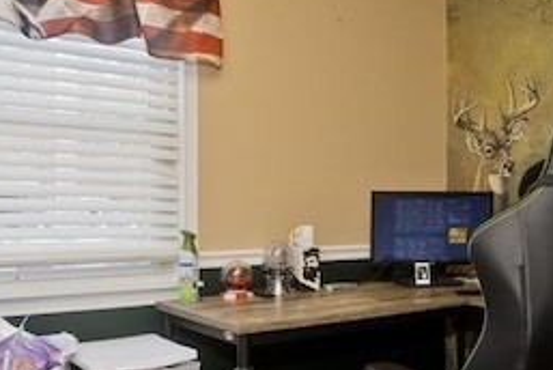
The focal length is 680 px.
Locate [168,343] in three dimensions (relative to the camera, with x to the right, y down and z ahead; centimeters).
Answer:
(-37, 56, 240)

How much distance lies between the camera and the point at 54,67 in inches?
101

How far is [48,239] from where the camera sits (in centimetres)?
250

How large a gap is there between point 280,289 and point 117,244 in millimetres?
648

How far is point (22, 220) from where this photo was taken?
2465mm

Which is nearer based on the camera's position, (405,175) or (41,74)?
(41,74)

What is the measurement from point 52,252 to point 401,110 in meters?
1.83

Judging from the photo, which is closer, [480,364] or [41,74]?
[480,364]

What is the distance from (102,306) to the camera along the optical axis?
2.57 meters

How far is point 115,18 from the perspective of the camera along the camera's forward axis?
260 centimetres

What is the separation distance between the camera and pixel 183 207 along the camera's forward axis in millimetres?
2771

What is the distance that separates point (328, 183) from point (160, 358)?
4.23 ft

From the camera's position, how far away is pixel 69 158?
8.43ft

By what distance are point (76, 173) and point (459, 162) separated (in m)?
1.93

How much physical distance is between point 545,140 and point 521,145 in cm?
13

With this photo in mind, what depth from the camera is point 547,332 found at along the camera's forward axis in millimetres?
1417

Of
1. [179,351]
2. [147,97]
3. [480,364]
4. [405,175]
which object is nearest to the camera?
[480,364]

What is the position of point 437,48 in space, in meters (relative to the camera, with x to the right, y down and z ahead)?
(0.86, -0.71, 3.63)

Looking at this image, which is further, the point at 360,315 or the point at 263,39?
the point at 263,39

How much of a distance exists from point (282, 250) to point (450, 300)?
751mm

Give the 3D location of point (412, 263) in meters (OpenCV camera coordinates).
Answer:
(0.61, 0.35, 2.99)

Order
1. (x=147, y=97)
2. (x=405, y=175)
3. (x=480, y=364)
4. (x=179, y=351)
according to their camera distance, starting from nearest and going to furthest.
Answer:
(x=480, y=364) < (x=179, y=351) < (x=147, y=97) < (x=405, y=175)

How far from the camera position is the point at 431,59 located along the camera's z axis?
361cm
